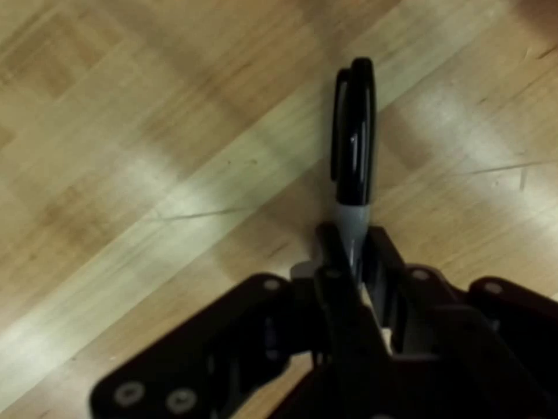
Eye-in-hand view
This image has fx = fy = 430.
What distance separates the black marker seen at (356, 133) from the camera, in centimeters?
14.8 cm
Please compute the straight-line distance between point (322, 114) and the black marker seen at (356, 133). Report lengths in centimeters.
2.4 cm
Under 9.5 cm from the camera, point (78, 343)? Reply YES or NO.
NO
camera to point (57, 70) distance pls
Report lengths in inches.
6.4 in
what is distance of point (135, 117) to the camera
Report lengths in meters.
0.167 m
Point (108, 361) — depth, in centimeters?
19.5 cm
